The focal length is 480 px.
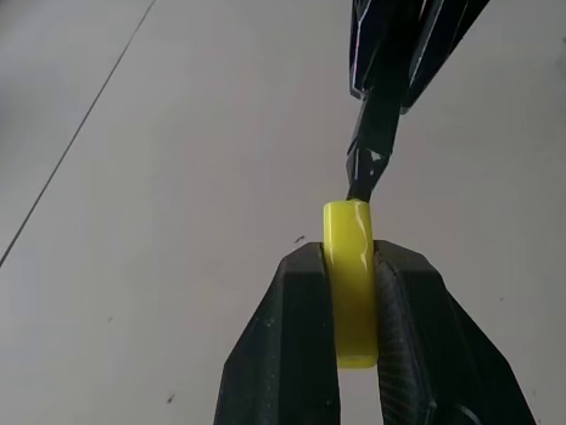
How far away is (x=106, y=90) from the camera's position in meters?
0.335

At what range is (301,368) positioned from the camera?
0.204 feet

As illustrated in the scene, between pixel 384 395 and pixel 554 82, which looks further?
pixel 554 82

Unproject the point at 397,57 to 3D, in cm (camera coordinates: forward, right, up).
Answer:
(11.6, 2.8, 3.8)

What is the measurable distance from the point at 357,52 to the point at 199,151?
171 millimetres

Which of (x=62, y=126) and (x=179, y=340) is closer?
(x=179, y=340)

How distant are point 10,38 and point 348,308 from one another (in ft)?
1.414

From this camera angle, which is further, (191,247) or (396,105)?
(191,247)

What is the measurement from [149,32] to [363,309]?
0.368 metres

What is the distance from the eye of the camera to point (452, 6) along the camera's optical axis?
0.109 metres

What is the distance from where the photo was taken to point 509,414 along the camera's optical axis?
58 mm

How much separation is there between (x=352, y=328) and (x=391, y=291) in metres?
0.014

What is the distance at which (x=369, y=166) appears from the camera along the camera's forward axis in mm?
109

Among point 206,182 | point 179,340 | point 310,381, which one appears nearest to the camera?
point 310,381

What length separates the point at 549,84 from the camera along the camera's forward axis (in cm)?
29.8

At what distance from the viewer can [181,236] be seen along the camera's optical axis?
0.756ft

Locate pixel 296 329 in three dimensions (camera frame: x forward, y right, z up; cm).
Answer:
(6.7, 0.2, -1.7)

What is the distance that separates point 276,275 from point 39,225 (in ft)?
0.681

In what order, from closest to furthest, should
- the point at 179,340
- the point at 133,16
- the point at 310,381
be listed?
the point at 310,381, the point at 179,340, the point at 133,16

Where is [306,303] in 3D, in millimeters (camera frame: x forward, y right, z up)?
(71, 3, -14)

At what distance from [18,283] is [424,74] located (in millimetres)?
199

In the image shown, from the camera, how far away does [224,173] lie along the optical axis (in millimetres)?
260

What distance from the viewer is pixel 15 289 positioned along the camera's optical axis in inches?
8.63
